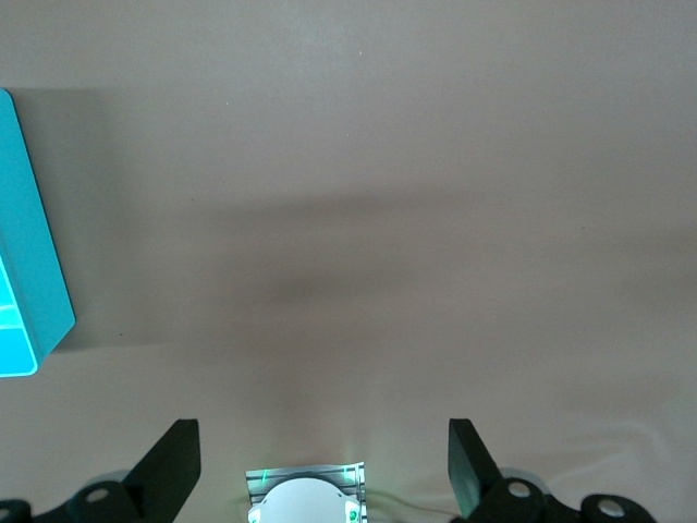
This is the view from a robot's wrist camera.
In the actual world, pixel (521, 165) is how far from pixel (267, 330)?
Approx. 0.408 m
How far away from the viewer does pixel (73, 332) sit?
Approx. 0.583 m
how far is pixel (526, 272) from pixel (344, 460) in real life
Approx. 0.421 m
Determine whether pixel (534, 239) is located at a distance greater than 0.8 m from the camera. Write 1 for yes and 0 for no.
0
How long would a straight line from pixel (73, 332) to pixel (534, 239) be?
Approx. 0.651 m
